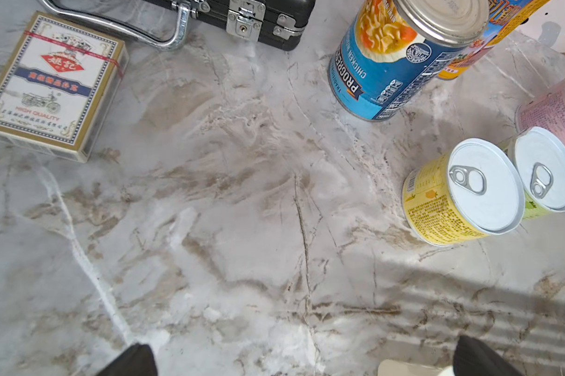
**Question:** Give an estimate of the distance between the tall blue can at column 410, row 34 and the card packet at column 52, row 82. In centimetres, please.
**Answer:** 24.5 centimetres or so.

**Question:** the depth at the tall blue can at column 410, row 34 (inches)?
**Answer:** 8.5 inches or so.

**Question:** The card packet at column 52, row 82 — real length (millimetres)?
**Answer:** Probably 90 millimetres.

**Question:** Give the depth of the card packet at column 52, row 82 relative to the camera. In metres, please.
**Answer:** About 0.211 metres from the camera.

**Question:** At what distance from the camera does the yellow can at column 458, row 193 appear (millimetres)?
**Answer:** Close to 239 millimetres.

